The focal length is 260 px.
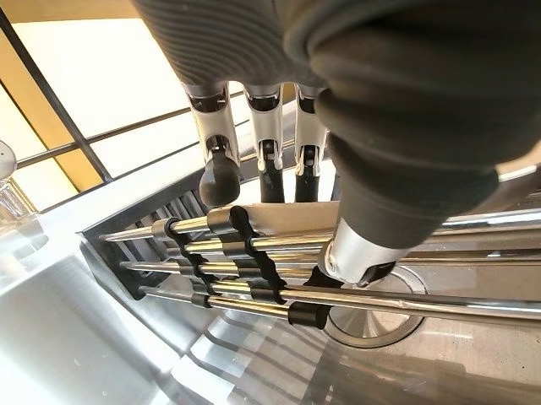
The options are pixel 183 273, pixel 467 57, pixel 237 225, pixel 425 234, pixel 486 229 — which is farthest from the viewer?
pixel 183 273

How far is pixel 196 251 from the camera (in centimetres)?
18.2

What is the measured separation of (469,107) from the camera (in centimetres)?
4.6

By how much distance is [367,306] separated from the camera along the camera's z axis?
11.6cm

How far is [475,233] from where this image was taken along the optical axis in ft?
0.327

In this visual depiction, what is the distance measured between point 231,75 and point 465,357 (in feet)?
1.140

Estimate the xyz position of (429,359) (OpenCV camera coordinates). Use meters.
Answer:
(0.170, 0.157, 0.295)

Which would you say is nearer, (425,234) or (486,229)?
(425,234)

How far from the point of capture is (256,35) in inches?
2.63

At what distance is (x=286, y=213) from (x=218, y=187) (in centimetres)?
4.1

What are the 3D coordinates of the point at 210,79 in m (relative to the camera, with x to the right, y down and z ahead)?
(-0.023, -0.049, 0.095)

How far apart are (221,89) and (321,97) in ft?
0.226

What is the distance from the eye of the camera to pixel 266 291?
6.07 inches

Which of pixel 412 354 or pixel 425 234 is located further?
pixel 412 354

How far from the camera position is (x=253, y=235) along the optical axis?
0.145 m

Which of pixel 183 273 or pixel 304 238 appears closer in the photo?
pixel 304 238

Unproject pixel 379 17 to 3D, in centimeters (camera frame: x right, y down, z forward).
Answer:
(1.7, -3.4, 4.5)

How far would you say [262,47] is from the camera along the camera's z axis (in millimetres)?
71

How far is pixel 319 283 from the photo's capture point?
0.151 m

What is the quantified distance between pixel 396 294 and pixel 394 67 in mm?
89

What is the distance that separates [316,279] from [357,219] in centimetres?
8.3

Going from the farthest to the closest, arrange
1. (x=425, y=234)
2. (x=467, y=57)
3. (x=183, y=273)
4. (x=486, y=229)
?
(x=183, y=273) > (x=486, y=229) > (x=425, y=234) > (x=467, y=57)

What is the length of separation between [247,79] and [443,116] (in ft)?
0.210
